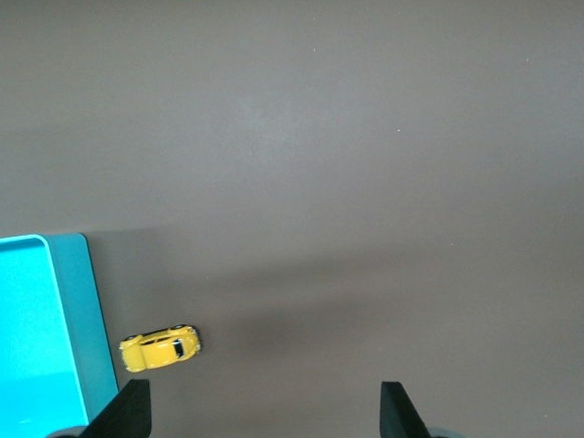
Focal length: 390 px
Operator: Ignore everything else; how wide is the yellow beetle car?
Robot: 4.7 centimeters.
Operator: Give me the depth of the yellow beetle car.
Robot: 52.0 centimeters.
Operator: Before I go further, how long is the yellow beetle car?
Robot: 10.8 centimeters.
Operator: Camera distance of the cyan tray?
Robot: 47.8 centimeters.
